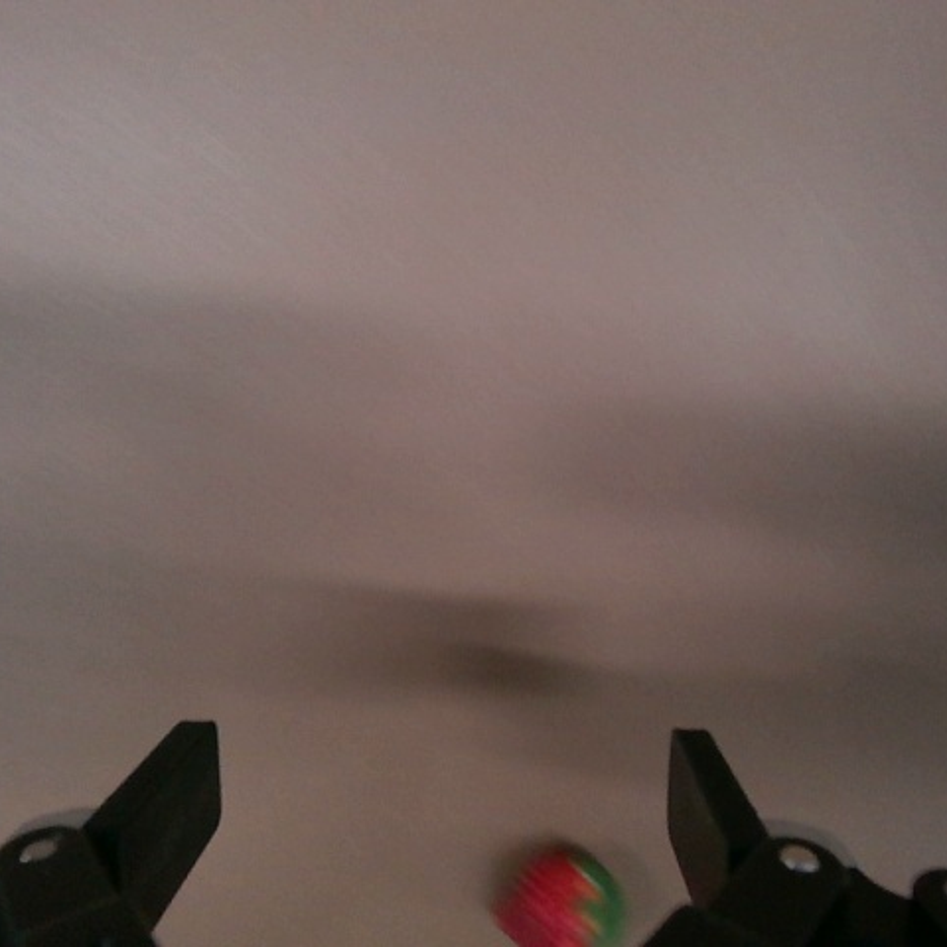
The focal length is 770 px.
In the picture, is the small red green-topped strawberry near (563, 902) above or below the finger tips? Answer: In the picture, the small red green-topped strawberry near (563, 902) is below the finger tips.
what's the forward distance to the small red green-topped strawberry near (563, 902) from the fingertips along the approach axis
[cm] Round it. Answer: About 6 centimetres, forward only.
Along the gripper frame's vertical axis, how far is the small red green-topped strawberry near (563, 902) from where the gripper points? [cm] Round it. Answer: You'd move 7 centimetres down.
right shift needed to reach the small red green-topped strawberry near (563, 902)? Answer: yes
